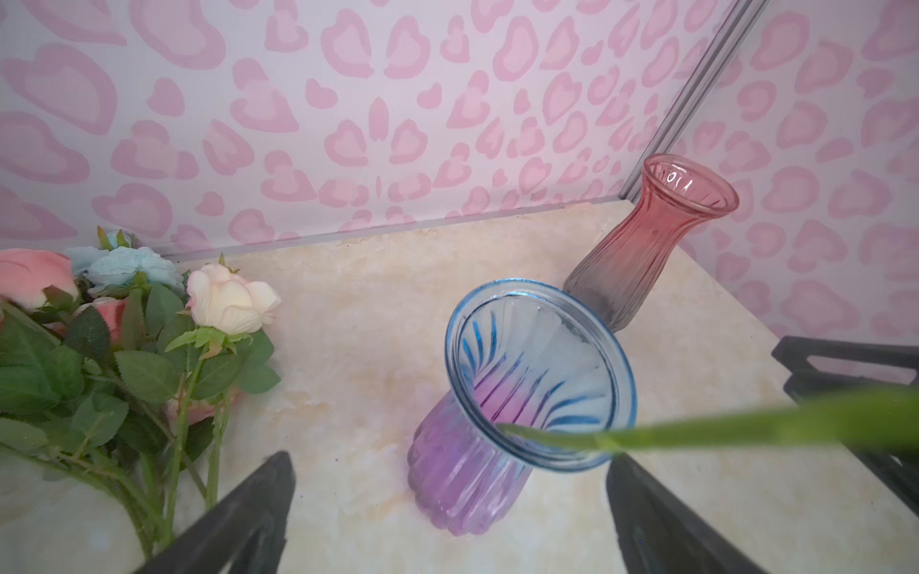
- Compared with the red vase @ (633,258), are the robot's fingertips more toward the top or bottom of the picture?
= bottom
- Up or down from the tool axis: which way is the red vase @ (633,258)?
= down
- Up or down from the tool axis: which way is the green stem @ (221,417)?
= down
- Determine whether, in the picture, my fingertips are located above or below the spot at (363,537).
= above
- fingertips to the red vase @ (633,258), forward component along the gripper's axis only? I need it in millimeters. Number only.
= 294
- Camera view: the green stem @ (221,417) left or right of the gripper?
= left
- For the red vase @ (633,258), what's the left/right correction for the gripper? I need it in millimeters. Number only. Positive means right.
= 227
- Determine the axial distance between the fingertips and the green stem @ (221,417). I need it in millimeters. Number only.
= 158
